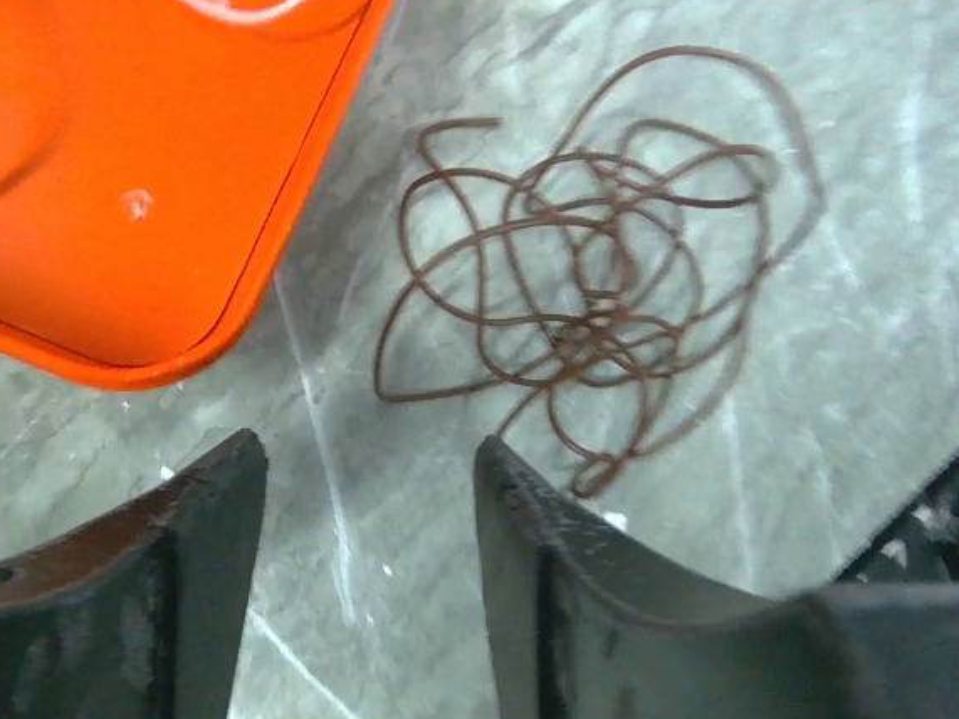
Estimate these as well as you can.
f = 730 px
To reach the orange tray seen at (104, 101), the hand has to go left.
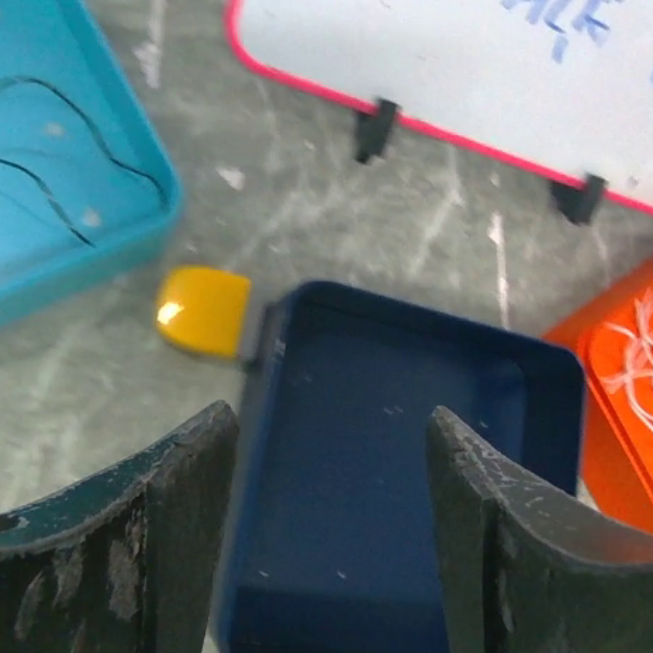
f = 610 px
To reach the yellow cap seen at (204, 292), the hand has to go left.
